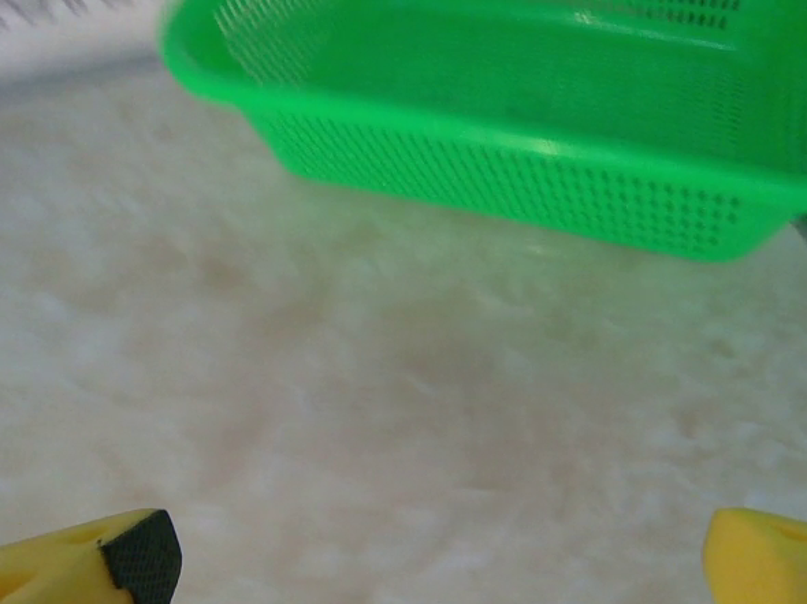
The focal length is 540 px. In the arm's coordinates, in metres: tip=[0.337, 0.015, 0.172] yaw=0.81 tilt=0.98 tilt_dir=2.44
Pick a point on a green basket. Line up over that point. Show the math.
Green basket: pixel (670, 126)
Spot straight below the gripper: (470, 601)
Error right in the image ≈ 0.140 m
Error up in the image ≈ 0.275 m
Image right, in the arm's axes = (cos(yaw), sin(yaw)) = (cos(0.81), sin(0.81)) = (0.689, 0.724)
Image up, in the arm's axes = (-sin(yaw), cos(yaw)) = (-0.724, 0.689)
Move = error right * image right + error up * image up = 0.140 * (0.689, 0.724) + 0.275 * (-0.724, 0.689) = (-0.103, 0.291) m
New position = tip + move = (0.337, 0.015) + (-0.103, 0.291) = (0.234, 0.306) m
Length of the move = sqrt((-0.103)^2 + 0.291^2) = 0.309 m
Already lined up (within 0.02 m)? 0.309 >= 0.02, so no
